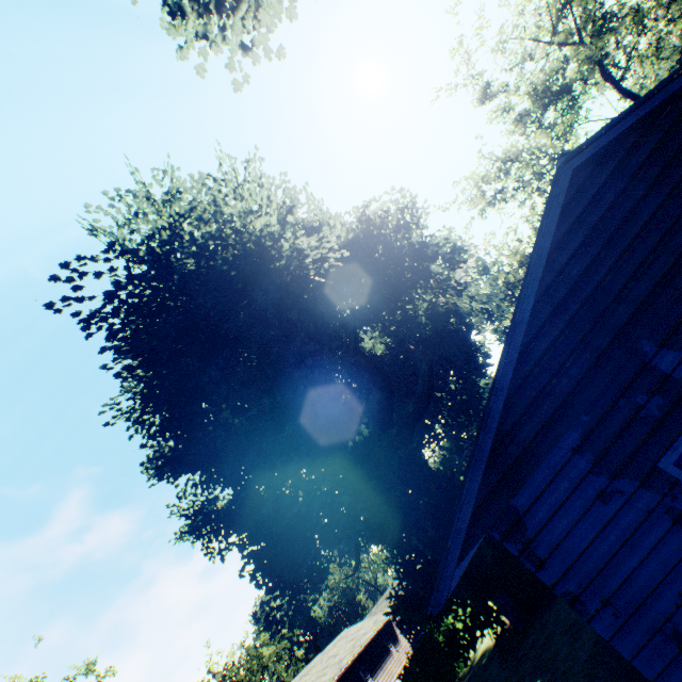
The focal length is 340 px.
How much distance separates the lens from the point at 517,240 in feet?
138

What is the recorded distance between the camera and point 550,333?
5211 millimetres

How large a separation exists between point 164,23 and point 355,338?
1358 cm

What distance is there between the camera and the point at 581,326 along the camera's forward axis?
504 centimetres

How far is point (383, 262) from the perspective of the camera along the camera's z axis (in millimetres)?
16703

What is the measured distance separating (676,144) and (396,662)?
39488 mm

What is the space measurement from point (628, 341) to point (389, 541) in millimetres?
16354

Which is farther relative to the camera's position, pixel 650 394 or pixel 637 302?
pixel 637 302

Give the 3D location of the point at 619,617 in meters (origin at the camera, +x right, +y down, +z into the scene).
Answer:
(3.35, 3.33, 4.10)

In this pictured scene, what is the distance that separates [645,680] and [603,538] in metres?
5.28

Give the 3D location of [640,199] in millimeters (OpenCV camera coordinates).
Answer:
(4464, -2101, 5074)

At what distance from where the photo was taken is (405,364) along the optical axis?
2466cm

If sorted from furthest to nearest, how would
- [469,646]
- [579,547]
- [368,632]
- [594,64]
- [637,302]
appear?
[368,632] > [594,64] > [469,646] > [637,302] > [579,547]

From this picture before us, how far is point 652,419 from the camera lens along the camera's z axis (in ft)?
14.4

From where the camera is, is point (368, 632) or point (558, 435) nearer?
point (558, 435)

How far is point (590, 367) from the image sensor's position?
4.86m

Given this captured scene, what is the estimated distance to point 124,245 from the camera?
12.0 m

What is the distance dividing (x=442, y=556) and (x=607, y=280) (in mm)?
4605

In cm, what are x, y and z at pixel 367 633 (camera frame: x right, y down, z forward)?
(227, 2545, 2967)

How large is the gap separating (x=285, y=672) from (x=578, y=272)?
3475 inches

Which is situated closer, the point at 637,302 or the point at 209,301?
the point at 637,302

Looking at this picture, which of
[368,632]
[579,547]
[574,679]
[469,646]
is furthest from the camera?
[368,632]

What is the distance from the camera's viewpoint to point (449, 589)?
4.65 metres
